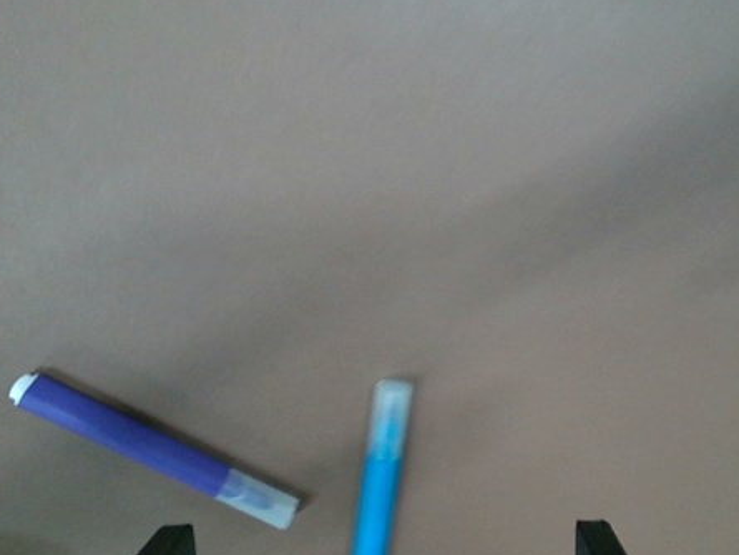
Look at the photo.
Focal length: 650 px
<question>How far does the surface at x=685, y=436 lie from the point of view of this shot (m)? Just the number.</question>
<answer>0.299</answer>
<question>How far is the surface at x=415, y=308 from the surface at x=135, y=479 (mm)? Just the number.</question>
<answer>153</answer>
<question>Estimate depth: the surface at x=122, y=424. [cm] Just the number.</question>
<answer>28.6</answer>
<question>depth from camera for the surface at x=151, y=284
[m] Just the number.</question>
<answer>0.279</answer>
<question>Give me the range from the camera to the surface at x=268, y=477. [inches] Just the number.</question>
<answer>12.0</answer>
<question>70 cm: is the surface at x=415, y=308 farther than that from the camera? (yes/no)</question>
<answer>No.</answer>
